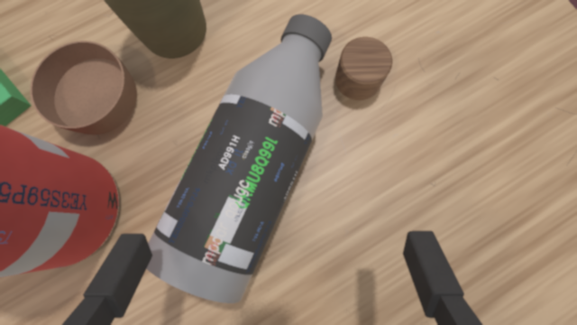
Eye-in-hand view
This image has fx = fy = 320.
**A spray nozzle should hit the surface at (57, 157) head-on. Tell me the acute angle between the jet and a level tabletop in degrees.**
0 degrees

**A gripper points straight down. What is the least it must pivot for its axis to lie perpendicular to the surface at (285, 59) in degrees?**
27 degrees

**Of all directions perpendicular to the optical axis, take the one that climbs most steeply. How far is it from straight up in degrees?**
78 degrees

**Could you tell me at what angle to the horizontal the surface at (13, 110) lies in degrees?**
90 degrees

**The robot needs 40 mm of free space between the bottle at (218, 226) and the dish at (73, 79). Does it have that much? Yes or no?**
Yes

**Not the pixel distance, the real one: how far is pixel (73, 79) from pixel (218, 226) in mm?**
165 mm

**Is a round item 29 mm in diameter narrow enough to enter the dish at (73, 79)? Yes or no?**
Yes

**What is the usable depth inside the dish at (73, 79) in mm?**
18 mm

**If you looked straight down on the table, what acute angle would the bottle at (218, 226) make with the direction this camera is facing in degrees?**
27 degrees

